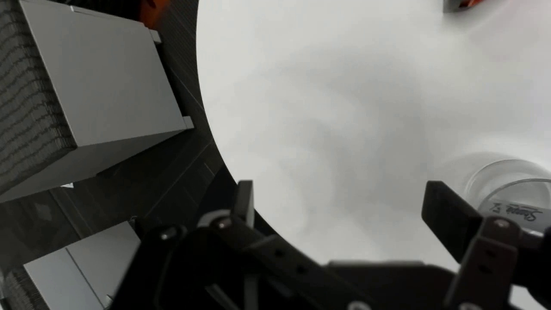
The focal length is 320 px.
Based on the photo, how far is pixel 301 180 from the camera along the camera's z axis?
0.410 m

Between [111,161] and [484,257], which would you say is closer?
[484,257]

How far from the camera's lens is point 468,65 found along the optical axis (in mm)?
310

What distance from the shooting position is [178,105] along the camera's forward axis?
4.429 ft

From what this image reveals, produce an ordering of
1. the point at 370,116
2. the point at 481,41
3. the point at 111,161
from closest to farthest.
the point at 481,41 → the point at 370,116 → the point at 111,161

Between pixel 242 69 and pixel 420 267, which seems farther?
pixel 242 69

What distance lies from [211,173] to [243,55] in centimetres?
97.9

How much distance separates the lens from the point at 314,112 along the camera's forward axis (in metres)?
0.387

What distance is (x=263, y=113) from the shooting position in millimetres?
418

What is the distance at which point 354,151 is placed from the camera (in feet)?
1.228

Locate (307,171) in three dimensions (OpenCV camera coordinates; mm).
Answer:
(37, 20, 405)

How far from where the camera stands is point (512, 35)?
29.1 cm

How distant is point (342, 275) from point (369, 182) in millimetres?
297

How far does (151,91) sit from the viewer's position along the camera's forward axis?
1.198 m

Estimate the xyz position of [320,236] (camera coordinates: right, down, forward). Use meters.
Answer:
(0.055, 0.105, 0.411)

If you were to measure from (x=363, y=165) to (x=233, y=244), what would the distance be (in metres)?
0.293

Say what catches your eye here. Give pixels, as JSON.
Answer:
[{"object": "glass", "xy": [499, 167]}]

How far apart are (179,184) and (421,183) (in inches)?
49.63
